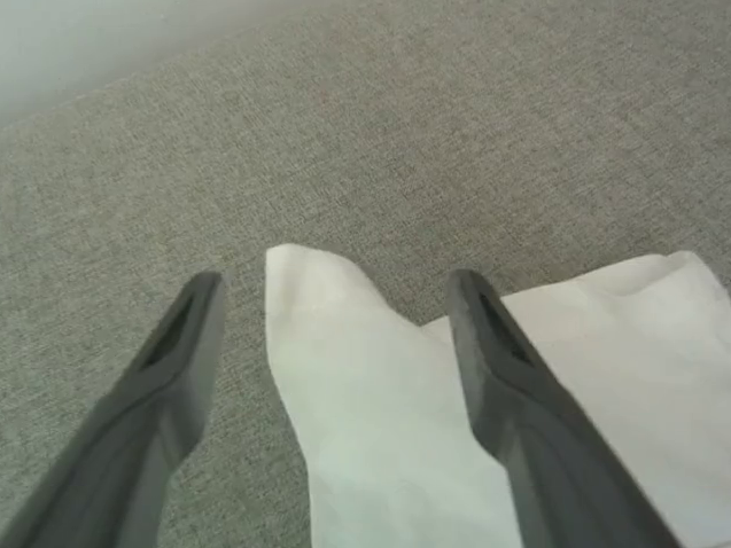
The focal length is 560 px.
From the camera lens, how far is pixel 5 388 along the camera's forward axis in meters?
0.173

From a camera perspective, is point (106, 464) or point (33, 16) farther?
point (33, 16)

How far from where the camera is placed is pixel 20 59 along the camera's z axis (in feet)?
0.972

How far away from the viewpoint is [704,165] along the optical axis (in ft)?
0.652

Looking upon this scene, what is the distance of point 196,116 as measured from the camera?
216 millimetres

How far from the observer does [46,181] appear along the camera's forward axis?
8.09 inches

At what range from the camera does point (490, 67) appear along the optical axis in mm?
221

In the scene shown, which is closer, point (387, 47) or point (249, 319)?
point (249, 319)

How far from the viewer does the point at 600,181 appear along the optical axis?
7.74 inches

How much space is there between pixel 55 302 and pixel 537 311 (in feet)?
0.499

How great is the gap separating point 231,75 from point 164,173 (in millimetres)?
52

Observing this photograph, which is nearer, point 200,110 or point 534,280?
point 534,280

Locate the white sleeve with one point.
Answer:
(375,449)

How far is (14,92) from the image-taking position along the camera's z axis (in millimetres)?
314

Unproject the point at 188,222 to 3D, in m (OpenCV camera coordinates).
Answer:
(-0.061, -0.018, 0.195)

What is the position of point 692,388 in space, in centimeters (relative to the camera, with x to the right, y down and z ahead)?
(9.2, 3.2, 16.5)

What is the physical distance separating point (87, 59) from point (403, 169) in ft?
0.741

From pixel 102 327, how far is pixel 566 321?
0.467ft
